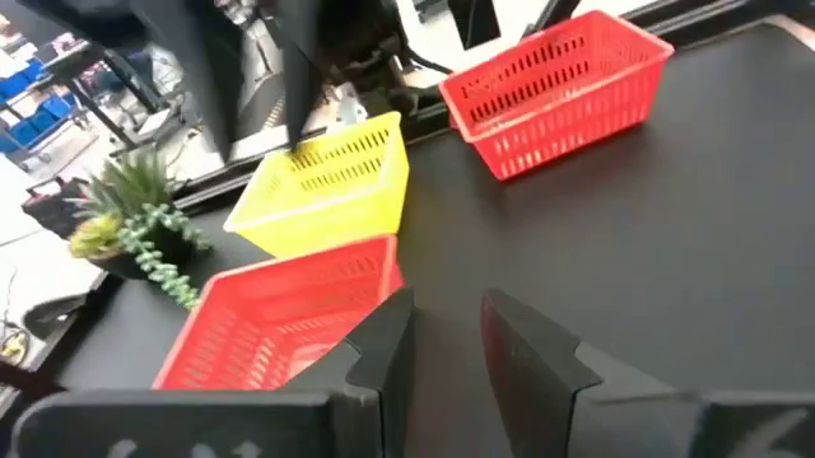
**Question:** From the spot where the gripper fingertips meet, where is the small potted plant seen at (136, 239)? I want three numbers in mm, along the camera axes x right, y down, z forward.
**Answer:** (-290, -12, 307)

